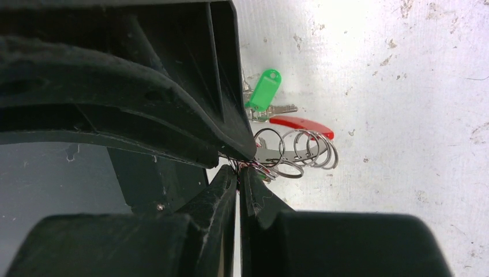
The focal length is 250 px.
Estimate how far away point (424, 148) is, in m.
0.266
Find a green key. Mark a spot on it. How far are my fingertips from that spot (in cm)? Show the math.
Where the fingertips would meet: at (237, 168), depth ≈ 14.9 cm
Green key: at (270, 79), depth ≈ 26.6 cm
Ahead = object depth - fingertip depth = 26.6 - 14.9 = 11.7 cm
Right of the fingertips ≈ 3.3 cm
Down from the fingertips ≈ -8.0 cm
Distance = √(ahead² + right² + down²) = √(11.7² + 3.3² + (-8.0)²) = 14.6 cm
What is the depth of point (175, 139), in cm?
11.1
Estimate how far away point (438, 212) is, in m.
0.289
